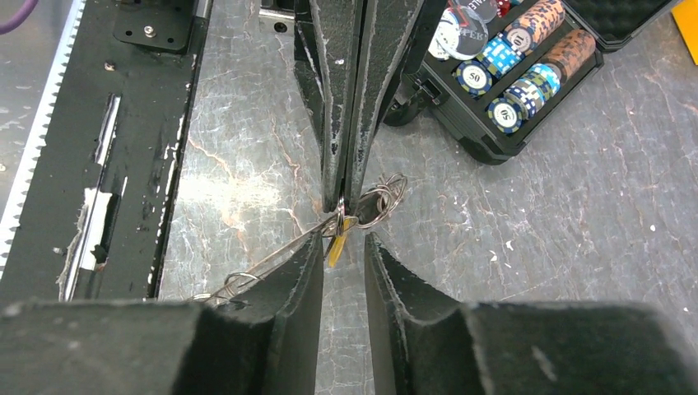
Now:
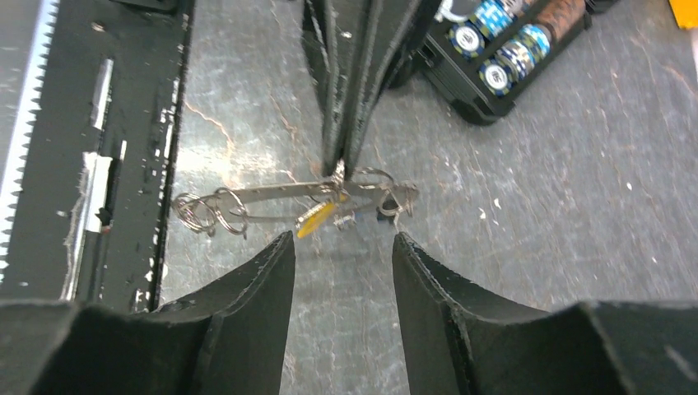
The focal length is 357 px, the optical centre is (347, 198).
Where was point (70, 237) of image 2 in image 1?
[63, 275]
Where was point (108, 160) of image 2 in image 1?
[108, 196]
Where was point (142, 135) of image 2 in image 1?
[144, 171]
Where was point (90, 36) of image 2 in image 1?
[100, 75]
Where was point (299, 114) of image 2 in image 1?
[302, 151]
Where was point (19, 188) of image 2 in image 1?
[17, 223]
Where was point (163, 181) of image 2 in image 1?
[162, 218]
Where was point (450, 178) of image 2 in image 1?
[459, 218]
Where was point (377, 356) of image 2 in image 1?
out of view
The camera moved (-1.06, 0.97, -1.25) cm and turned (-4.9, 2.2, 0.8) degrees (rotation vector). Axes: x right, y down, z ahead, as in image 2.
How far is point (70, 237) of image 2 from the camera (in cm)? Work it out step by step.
In image 1: (63, 275)
Lens distortion: small
Corrected for the turn = (63, 275) rotated by (4.9, -2.2, -0.8) degrees = (45, 250)
Parallax in x = 45 - 70 = -25 px
Pixels from centre = 45 - 347 = -302 px
Depth = (focal length × move right - pixels from centre × move ahead) / parallax = (357 × (-1.06) - (-302) × (-1.25)) / (-25) = (-378.42 - 377.5) / (-25) = -755.92 / (-25) = 30.2 cm
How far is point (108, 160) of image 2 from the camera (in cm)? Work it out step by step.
In image 1: (108, 196)
Lens distortion: small
Corrected for the turn = (108, 196) rotated by (4.9, -2.2, -0.8) degrees = (86, 168)
Parallax in x = 86 - 108 = -22 px
Pixels from centre = 86 - 347 = -261 px
Depth = (focal length × move right - pixels from centre × move ahead) / parallax = (357 × (-1.06) - (-261) × (-1.25)) / (-22) = (-378.42 - 326.25) / (-22) = -704.67 / (-22) = 32.0 cm
